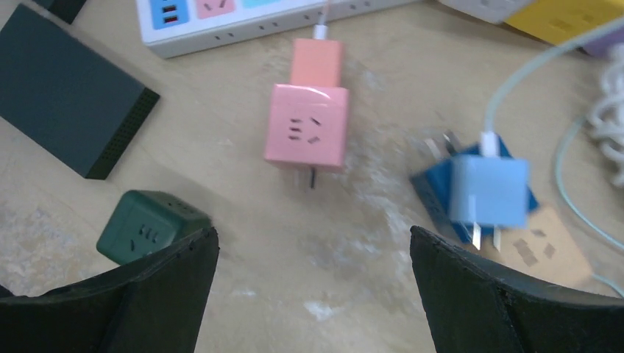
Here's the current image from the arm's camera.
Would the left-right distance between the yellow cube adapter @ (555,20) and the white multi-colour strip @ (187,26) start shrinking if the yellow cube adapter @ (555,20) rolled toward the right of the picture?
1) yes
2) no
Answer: 2)
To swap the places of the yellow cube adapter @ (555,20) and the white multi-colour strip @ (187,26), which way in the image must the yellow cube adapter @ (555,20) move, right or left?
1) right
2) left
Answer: 2)
